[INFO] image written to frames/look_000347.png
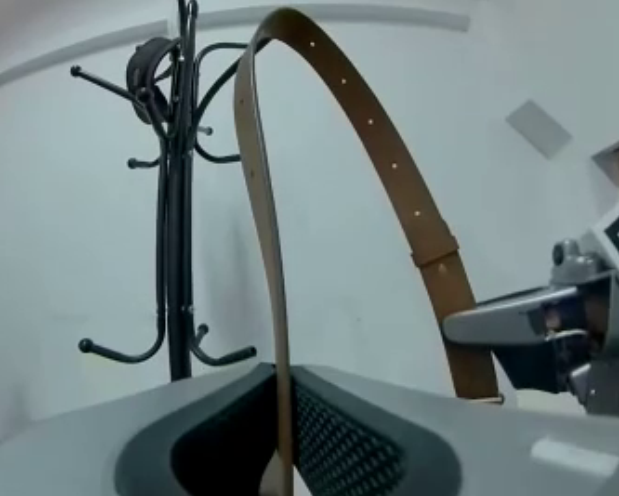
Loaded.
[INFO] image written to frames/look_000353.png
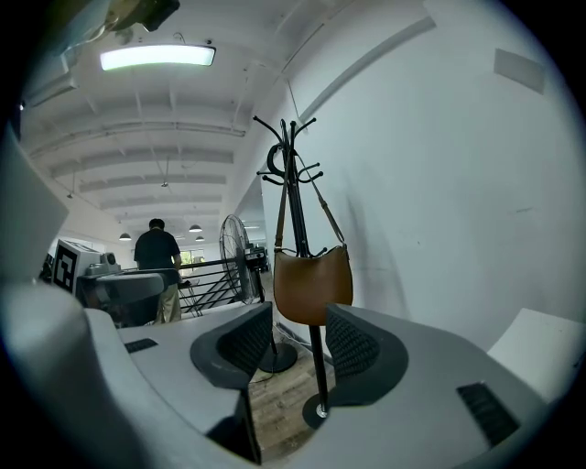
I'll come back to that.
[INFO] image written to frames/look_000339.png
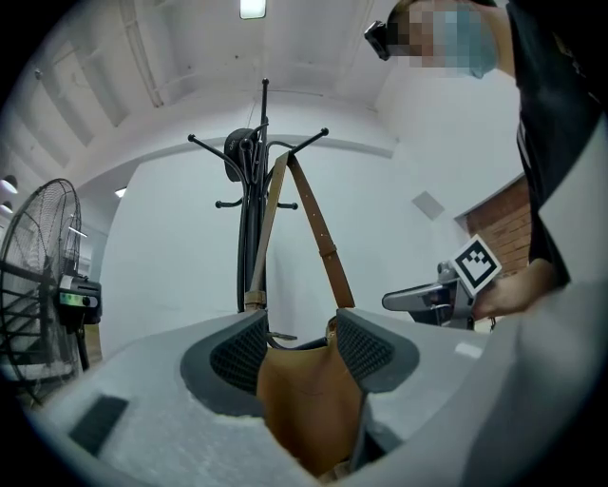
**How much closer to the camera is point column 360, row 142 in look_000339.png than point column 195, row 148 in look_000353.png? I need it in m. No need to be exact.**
1.51

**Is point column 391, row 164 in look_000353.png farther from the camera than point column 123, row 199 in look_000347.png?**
nope

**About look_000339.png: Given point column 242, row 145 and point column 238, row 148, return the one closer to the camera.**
point column 242, row 145

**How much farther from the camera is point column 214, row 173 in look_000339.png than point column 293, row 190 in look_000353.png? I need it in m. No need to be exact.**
0.21

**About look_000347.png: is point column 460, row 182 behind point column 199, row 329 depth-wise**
yep

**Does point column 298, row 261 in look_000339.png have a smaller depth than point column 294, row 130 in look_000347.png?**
yep

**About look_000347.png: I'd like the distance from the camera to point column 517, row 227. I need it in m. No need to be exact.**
0.86

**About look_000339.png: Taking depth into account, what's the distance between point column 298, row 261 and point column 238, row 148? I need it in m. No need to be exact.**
0.51

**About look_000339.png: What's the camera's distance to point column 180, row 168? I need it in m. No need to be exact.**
0.77

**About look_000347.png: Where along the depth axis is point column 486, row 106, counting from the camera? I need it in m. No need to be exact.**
0.95

